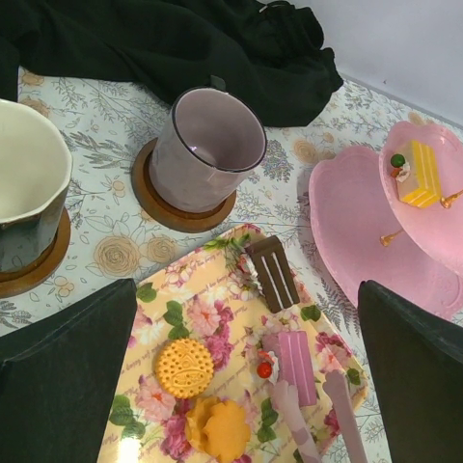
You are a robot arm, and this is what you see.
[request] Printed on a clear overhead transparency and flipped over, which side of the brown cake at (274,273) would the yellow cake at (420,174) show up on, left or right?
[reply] left
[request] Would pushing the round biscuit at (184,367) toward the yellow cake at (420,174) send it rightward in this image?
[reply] yes
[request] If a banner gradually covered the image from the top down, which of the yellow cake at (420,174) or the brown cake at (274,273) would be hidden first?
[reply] the yellow cake
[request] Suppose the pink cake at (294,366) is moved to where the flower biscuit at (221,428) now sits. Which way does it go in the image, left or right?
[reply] left
